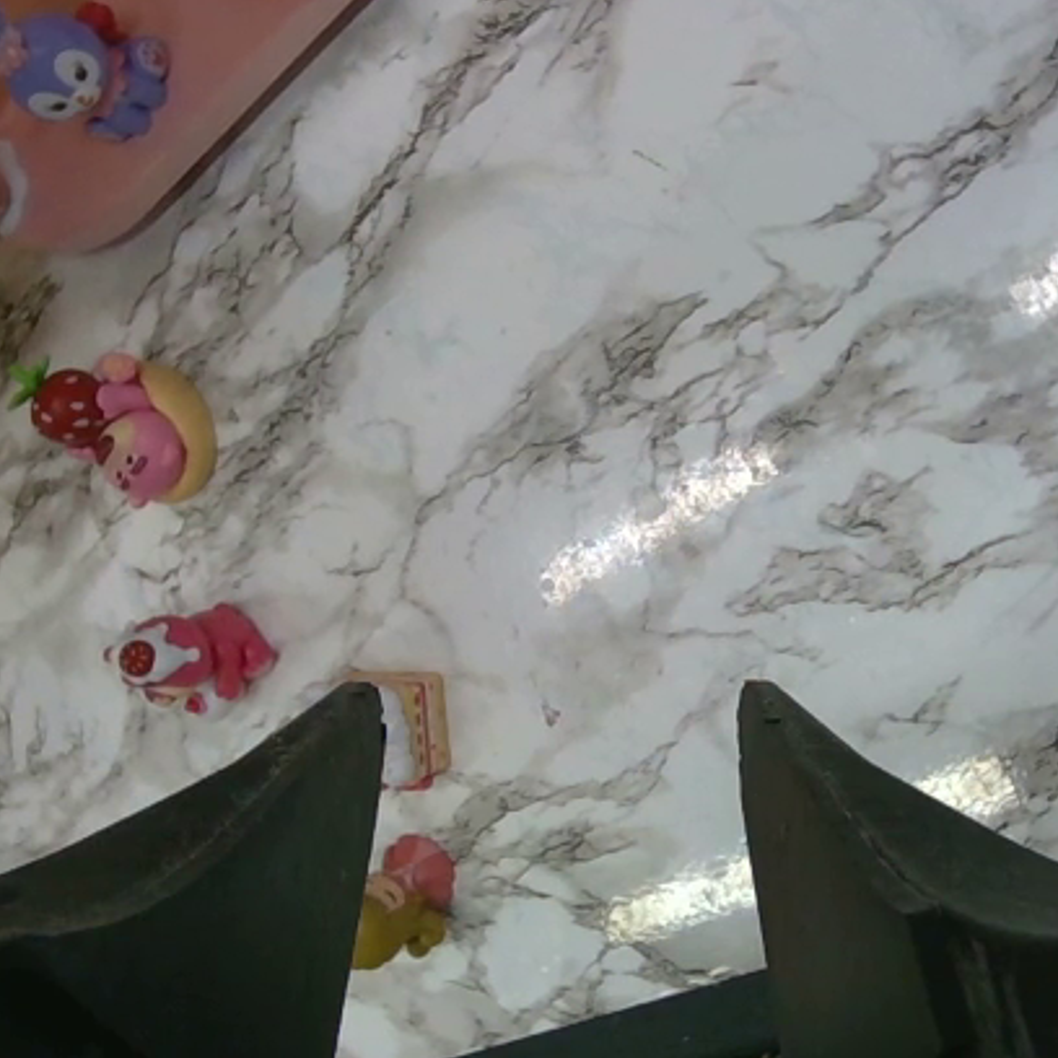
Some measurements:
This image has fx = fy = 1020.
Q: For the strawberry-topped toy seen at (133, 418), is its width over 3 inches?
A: no
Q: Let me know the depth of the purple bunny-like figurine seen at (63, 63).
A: 33.8 centimetres
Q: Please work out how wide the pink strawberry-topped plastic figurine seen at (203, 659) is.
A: 5.1 centimetres
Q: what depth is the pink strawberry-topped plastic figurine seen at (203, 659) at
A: 39.3 centimetres
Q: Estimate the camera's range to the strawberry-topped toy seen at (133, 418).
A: 40.2 centimetres
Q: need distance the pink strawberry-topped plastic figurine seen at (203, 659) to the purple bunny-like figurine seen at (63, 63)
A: 21.4 centimetres
